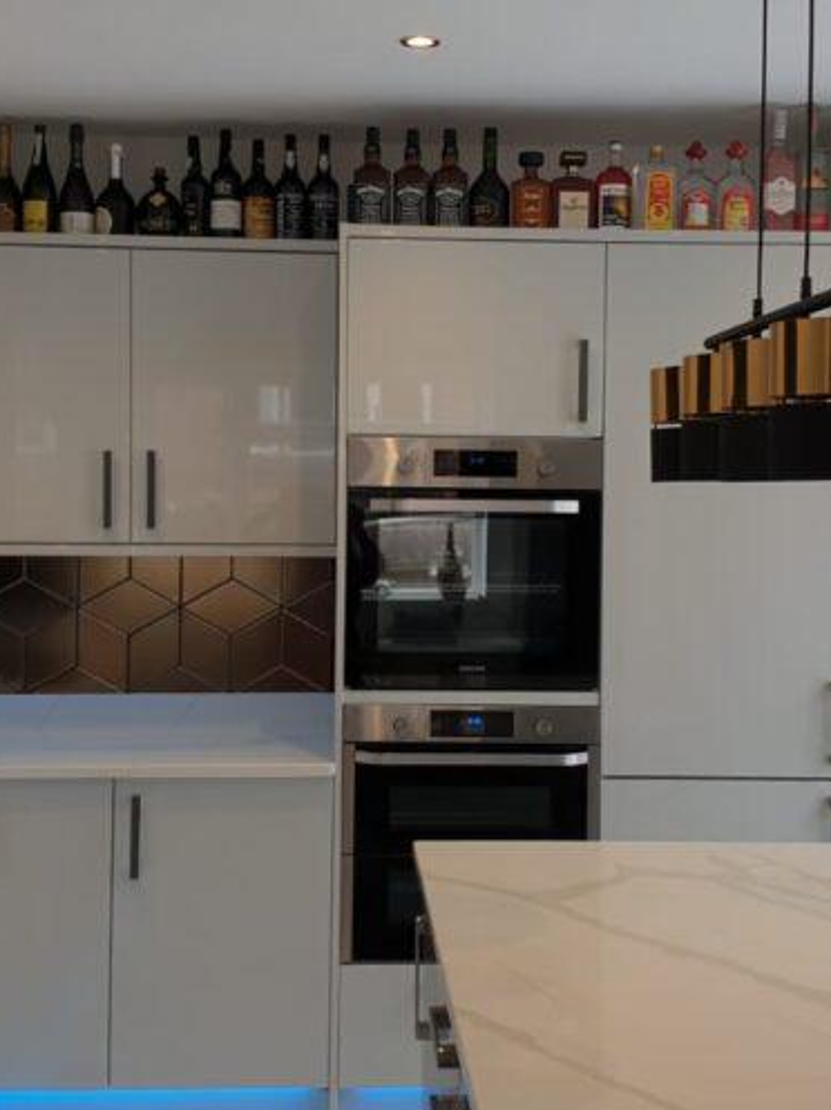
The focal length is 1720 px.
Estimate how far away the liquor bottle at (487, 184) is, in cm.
415.6
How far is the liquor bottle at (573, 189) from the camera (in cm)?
409.4
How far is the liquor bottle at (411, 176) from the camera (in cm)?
416.8
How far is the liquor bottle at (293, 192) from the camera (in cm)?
427.0
